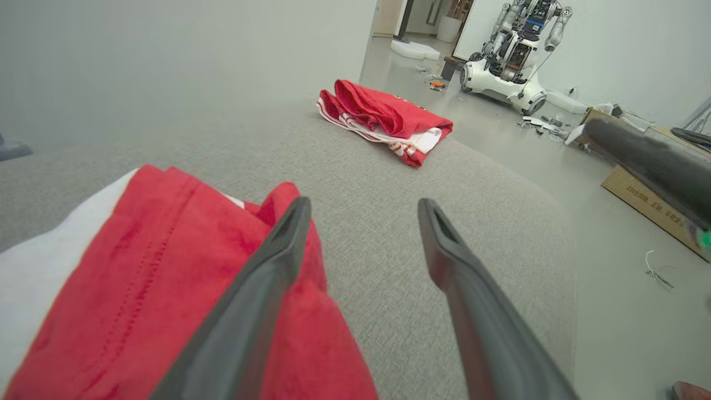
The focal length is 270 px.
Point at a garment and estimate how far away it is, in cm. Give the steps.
Location: (369, 111)
Endpoints: (320, 92), (435, 145)
Size in the image = sqrt((435 - 320)^2 + (145 - 92)^2) = 127 px
Physical size: about 19.4 cm
Distance from the camera = focal length * physical size / size in the image = 270 * 19.4 / 127 = 41.2 cm
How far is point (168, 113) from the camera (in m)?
0.590
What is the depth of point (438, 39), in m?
4.028
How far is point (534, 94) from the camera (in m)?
1.986
